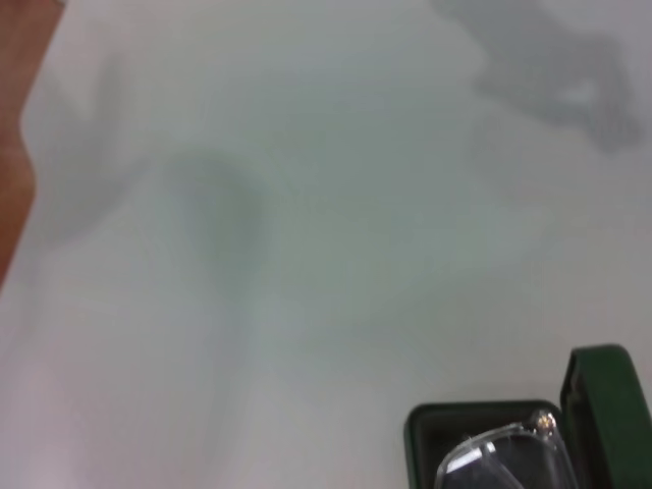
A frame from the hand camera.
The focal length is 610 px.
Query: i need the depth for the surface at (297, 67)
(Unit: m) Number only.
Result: 0.335
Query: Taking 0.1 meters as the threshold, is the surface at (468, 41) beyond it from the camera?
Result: Yes.
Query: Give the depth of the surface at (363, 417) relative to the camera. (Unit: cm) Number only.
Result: 24.6
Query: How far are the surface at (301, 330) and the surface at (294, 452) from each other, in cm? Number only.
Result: 5.0
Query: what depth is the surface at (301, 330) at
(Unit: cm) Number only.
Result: 26.2
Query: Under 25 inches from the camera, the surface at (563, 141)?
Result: Yes.
